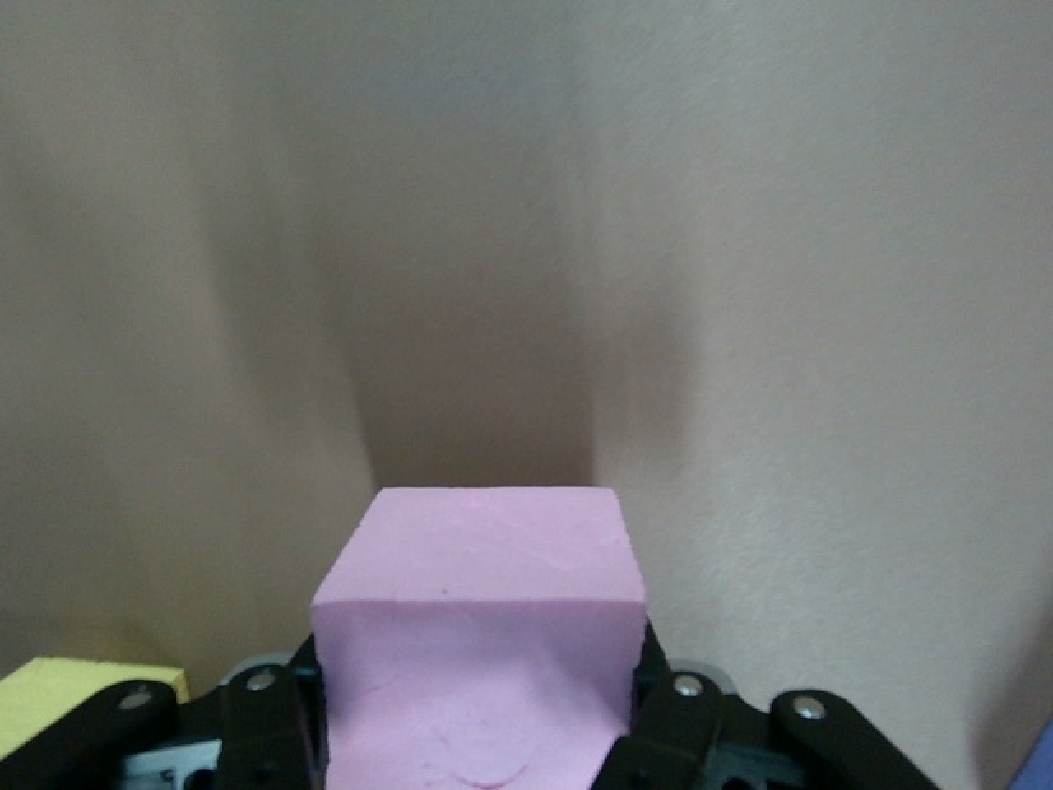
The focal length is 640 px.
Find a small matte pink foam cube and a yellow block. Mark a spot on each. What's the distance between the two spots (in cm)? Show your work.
Small matte pink foam cube: at (481, 613), depth ≈ 11.5 cm
Yellow block: at (41, 690), depth ≈ 22.6 cm
Difference across the image ≈ 17.8 cm
Depth difference = 22.6 − 11.5 = 11.1 cm
Straight-line distance = √(difference across the image² + depth difference²) = √(17.8² + 11.1²) = 21.0 cm
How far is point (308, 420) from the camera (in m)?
0.21
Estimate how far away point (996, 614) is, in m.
0.19
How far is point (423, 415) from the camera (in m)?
0.20
